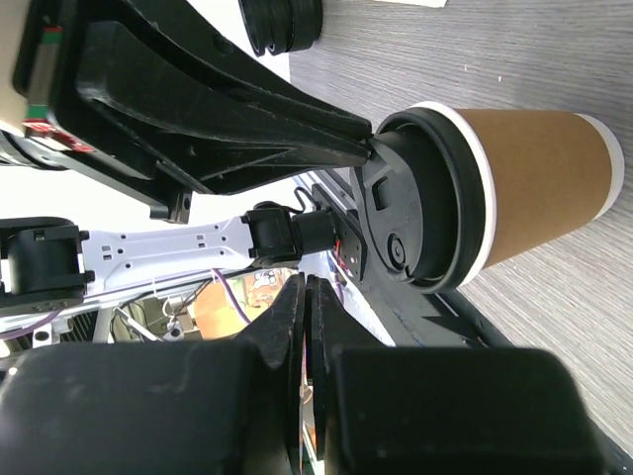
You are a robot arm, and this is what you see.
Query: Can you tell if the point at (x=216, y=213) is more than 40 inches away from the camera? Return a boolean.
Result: false
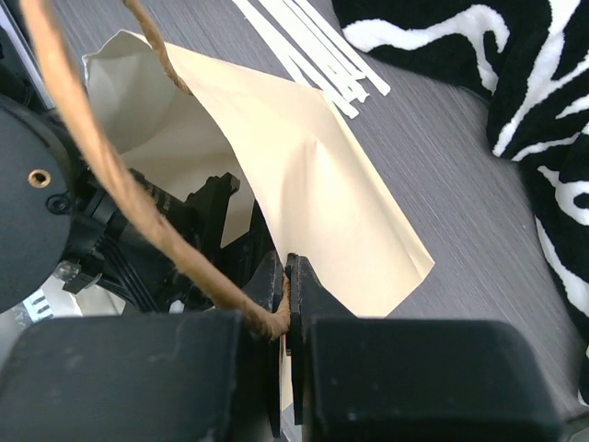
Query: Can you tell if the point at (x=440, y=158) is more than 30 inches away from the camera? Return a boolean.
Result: false
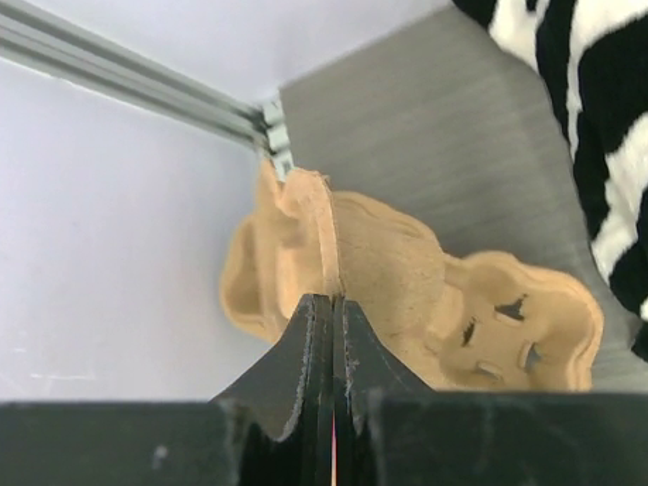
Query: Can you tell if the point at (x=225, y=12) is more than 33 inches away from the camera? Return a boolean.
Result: false
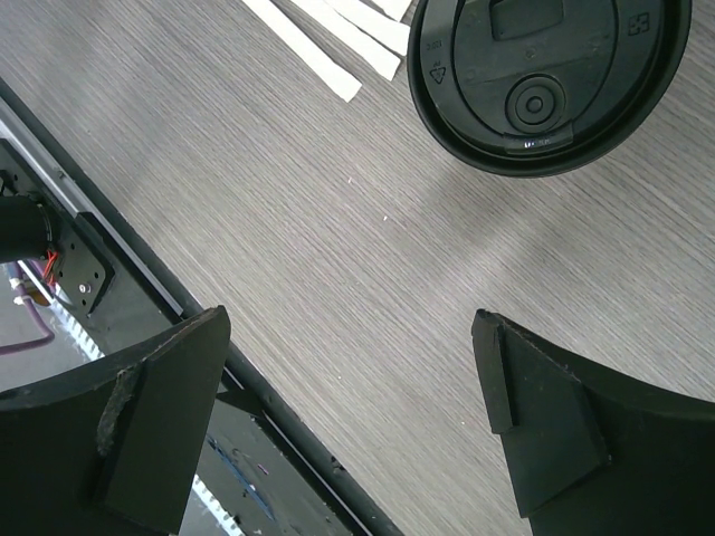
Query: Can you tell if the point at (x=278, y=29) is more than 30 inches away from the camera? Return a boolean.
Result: false
